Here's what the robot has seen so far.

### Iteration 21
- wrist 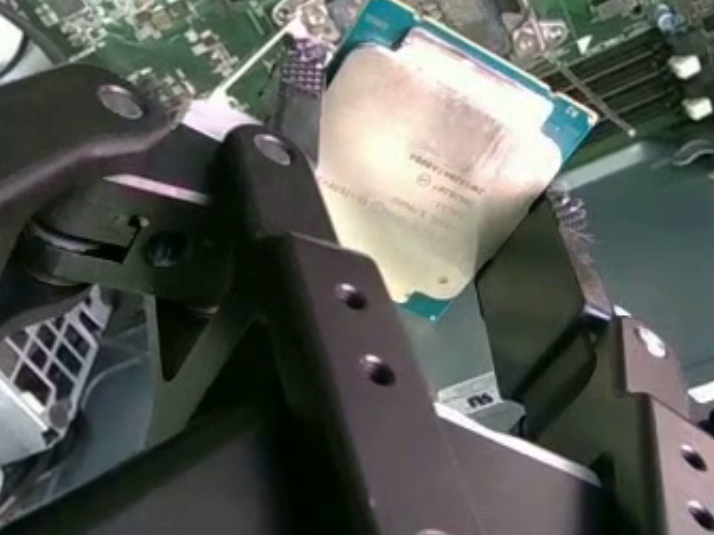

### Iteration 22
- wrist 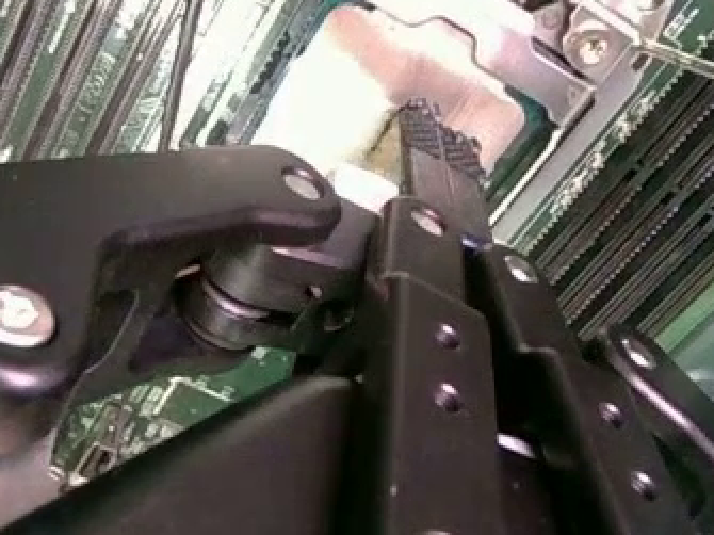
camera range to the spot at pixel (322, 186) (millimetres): 116

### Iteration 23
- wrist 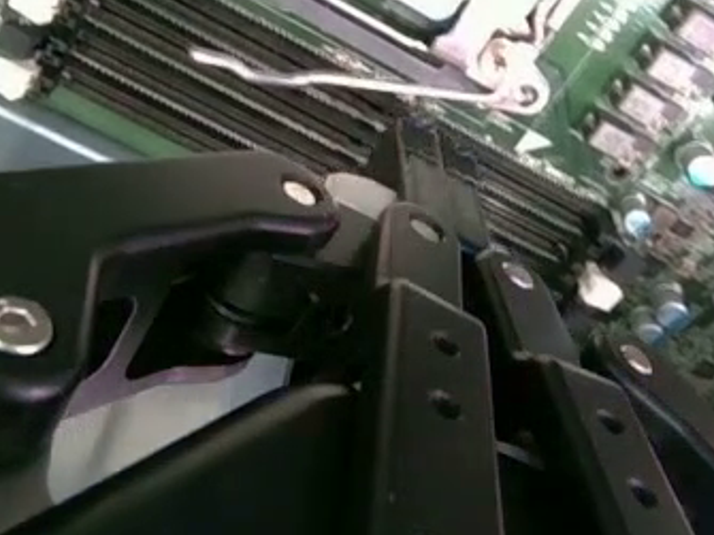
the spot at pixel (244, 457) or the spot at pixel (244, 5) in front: spot at pixel (244, 457)
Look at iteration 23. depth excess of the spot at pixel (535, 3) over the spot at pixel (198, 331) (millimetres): 72
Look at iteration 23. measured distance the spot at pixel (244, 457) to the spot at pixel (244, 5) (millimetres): 136
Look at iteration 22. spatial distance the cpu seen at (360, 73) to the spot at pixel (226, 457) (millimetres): 96
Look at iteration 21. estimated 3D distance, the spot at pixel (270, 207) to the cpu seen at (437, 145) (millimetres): 51
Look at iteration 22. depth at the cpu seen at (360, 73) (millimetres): 154
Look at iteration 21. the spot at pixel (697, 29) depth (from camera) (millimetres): 335
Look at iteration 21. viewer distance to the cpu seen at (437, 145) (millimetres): 142
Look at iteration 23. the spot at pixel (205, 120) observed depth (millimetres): 205
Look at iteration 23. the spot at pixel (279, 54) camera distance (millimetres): 193
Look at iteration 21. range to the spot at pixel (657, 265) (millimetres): 309
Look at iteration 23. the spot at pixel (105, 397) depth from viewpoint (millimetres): 96
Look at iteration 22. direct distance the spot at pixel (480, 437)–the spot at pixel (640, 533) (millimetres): 16
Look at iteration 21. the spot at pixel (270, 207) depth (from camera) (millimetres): 99
